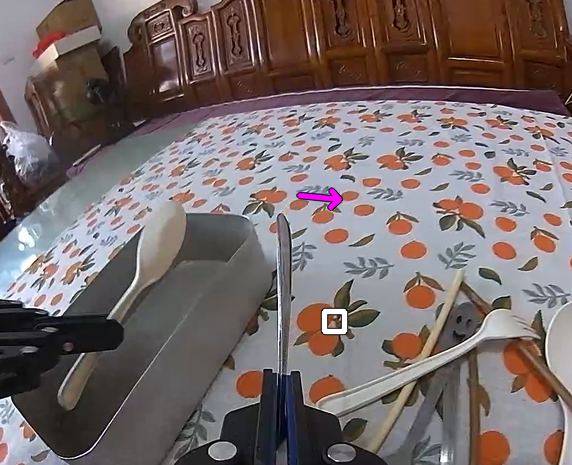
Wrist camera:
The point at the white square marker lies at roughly 23.2 centimeters from the camera.
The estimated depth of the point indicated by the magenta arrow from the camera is 35.9 centimeters.
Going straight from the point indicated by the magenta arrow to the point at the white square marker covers 16.0 centimeters.
